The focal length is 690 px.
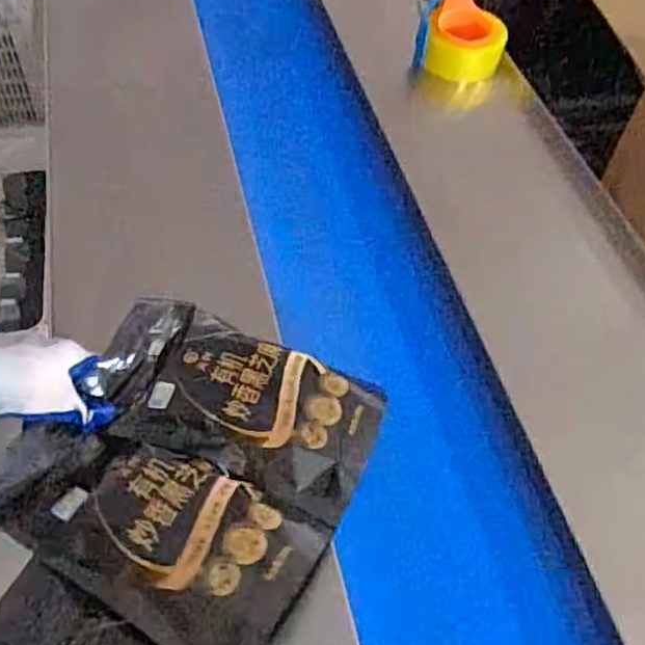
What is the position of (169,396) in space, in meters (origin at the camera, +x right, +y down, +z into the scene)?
(-0.129, 0.062, 0.573)

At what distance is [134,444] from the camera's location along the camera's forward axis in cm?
56.3

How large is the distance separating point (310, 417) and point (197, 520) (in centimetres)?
12.9

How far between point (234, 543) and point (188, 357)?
6.81 inches

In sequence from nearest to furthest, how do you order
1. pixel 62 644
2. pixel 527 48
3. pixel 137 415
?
pixel 62 644 < pixel 137 415 < pixel 527 48

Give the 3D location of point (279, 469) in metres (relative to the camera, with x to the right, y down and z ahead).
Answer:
(-0.036, 0.121, 0.567)

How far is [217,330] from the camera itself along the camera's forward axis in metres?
0.636

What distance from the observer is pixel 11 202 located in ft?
5.000

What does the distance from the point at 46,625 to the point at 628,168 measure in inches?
61.67

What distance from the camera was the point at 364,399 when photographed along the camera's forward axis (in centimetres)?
60.6

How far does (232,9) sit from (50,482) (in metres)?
0.775

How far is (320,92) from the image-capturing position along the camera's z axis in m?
1.026

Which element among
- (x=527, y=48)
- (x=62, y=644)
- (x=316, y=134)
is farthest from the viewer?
(x=527, y=48)

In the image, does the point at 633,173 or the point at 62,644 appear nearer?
the point at 62,644

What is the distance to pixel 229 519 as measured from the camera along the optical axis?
1.687ft

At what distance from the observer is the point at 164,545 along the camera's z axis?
0.492 meters

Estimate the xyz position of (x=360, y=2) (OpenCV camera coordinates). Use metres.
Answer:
(0.065, -0.558, 1.209)

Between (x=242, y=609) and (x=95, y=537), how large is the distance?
0.391 ft

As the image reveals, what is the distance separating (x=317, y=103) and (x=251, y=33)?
0.148 meters

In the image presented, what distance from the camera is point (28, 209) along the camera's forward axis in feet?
5.017

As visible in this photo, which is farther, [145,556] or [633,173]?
[633,173]

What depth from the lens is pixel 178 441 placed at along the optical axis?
564 millimetres

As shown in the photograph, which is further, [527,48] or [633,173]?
[527,48]
